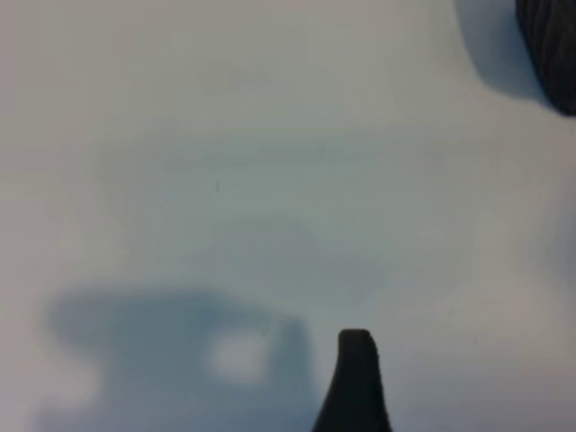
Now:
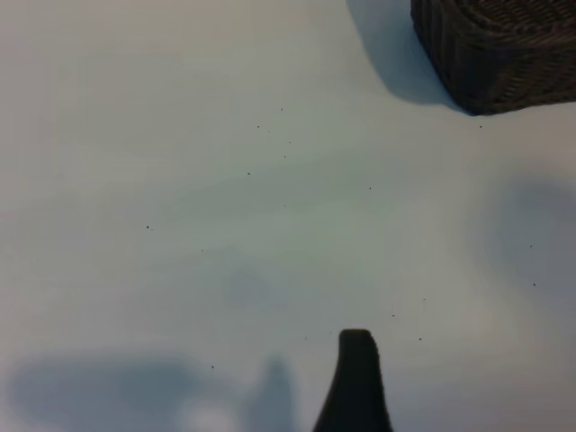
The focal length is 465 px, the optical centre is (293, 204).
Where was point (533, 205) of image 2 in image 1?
out of view
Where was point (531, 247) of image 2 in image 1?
out of view
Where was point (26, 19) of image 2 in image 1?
out of view
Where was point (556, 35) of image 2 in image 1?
out of view
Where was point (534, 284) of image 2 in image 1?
out of view
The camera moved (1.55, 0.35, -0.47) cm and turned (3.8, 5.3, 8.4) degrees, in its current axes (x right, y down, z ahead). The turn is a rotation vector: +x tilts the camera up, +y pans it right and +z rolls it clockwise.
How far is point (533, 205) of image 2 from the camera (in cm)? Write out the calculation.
Match in image 1: out of view, so can't triangulate
Depth ~ 30.5 cm
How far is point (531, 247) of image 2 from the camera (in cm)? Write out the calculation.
Match in image 1: out of view, so can't triangulate
Depth ~ 28.9 cm
